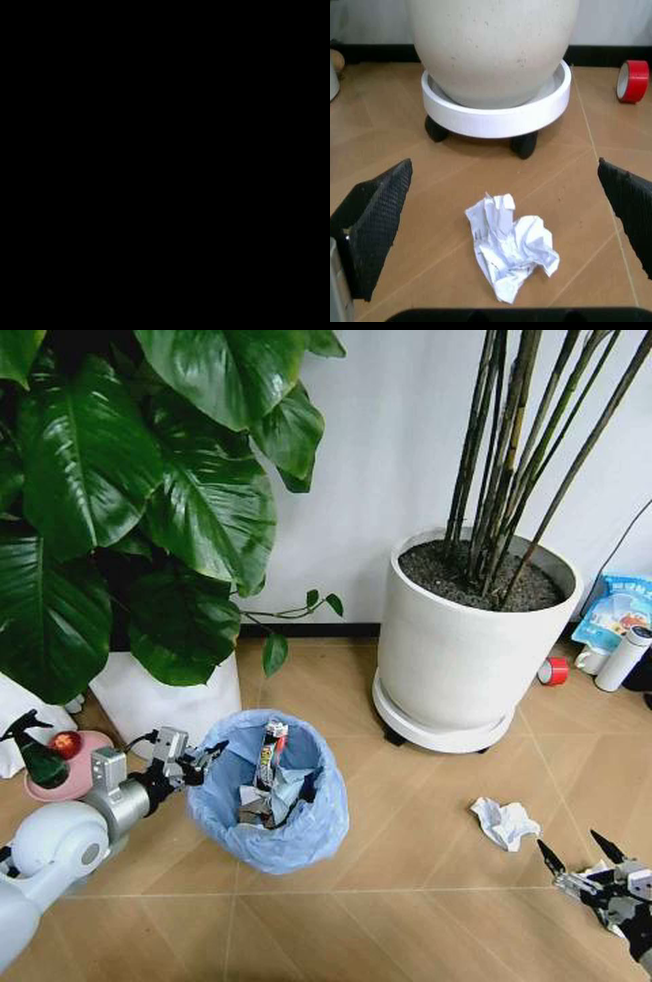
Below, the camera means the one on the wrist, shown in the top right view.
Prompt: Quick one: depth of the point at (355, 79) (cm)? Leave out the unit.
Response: 87.2

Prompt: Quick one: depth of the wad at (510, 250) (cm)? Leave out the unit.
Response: 33.1

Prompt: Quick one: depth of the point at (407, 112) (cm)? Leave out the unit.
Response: 67.9

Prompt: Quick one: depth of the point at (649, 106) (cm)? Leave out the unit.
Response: 66.2

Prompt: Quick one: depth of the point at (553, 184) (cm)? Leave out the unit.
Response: 46.2

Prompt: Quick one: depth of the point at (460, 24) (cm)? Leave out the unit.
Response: 36.7

